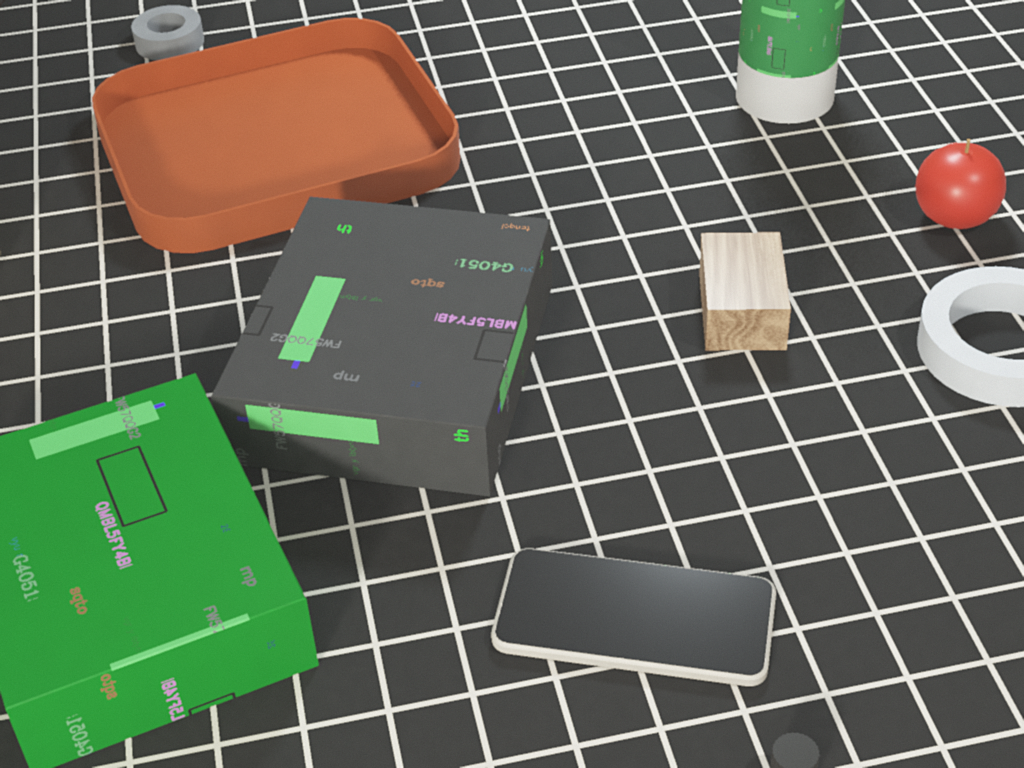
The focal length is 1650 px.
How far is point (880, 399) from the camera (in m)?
1.036
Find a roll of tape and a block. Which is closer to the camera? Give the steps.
Roll of tape: at (167, 32), depth ≈ 136.3 cm
Block: at (744, 291), depth ≈ 106.5 cm
Comparison: 106.5 < 136.3
Answer: block
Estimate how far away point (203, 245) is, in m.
1.171
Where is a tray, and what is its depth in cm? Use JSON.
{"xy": [272, 132], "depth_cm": 127.7}
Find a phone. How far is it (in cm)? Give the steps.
Location: (636, 616)
Opposite edges: (500, 599), (771, 633)
Size in pixels = √((771 − 500)² + (633 − 599)²) = 273 px
True size ≈ 14.9 cm
Distance = focal length × true size / size in pixels = 1650 × 14.9 / 273 = 90.1 cm
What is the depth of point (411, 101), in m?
1.302
